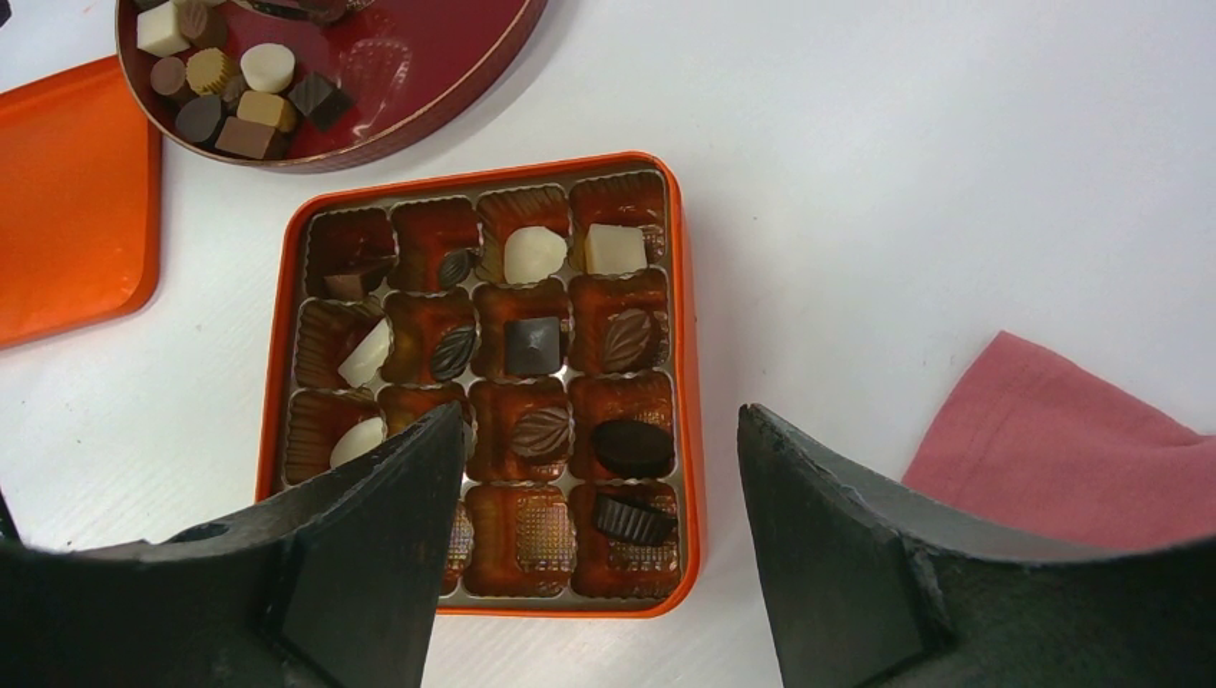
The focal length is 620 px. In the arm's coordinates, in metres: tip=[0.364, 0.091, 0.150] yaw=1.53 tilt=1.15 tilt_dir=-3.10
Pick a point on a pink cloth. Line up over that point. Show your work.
Pink cloth: at (1048, 455)
Going straight down, the gripper lands at: (653, 456)
Error right in the picture ≈ 0.158 m
Error up in the picture ≈ -0.002 m
Picture right, in the arm's axes = (cos(yaw), sin(yaw)) = (cos(1.53), sin(1.53)) = (0.041, 0.999)
Picture up, in the arm's axes = (-sin(yaw), cos(yaw)) = (-0.999, 0.041)
Move = error right × picture right + error up × picture up = 0.158 × (0.041, 0.999) + (-0.002) × (-0.999, 0.041) = (0.008, 0.158) m
New position = tip + move = (0.364, 0.091) + (0.008, 0.158) = (0.372, 0.249) m
Length of the move = √(0.008² + 0.158²) = 0.158 m
Lined up before the move (within 0.02 m)? 0.158 ≥ 0.02, so no
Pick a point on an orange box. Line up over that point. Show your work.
Orange box: at (542, 565)
Going straight down, the gripper lands at: (653, 456)
Error right in the picture ≈ -0.051 m
Error up in the picture ≈ -0.046 m
Picture right, in the arm's axes = (cos(yaw), sin(yaw)) = (cos(1.53), sin(1.53)) = (0.041, 0.999)
Picture up, in the arm's axes = (-sin(yaw), cos(yaw)) = (-0.999, 0.041)
Move = error right × picture right + error up × picture up = -0.051 × (0.041, 0.999) + (-0.046) × (-0.999, 0.041) = (0.044, -0.053) m
New position = tip + move = (0.364, 0.091) + (0.044, -0.053) = (0.408, 0.038) m
Length of the move = √(0.044² + (-0.053)²) = 0.069 m
Lined up before the move (within 0.02 m)? 0.069 ≥ 0.02, so no
